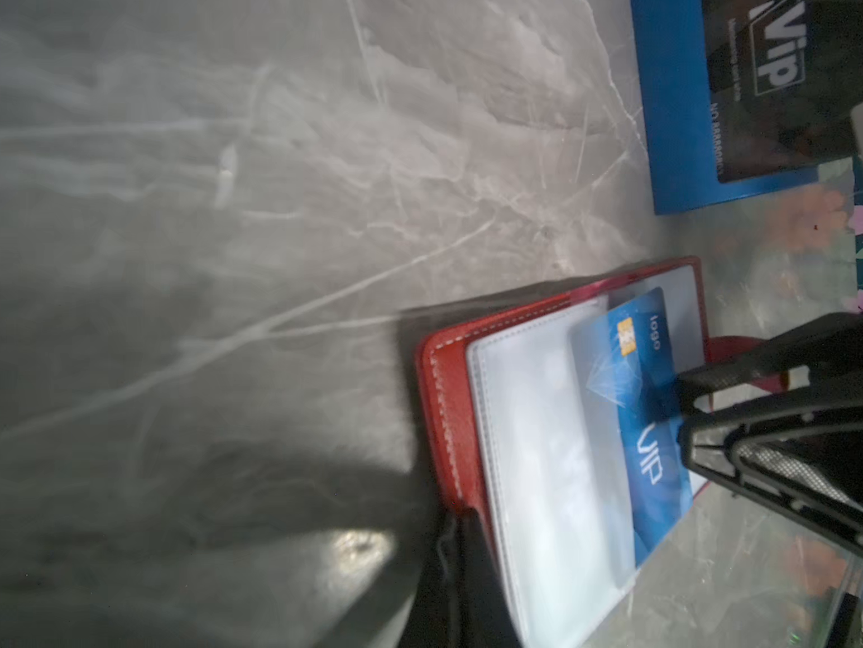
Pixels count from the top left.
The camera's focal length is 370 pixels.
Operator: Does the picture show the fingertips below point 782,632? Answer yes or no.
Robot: No.
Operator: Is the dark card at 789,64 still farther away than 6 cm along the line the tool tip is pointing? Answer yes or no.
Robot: Yes.
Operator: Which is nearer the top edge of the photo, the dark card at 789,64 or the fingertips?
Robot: The dark card at 789,64 is nearer the top of the photo than the fingertips.
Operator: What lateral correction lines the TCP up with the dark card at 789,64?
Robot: 4.8 in right, approximately.
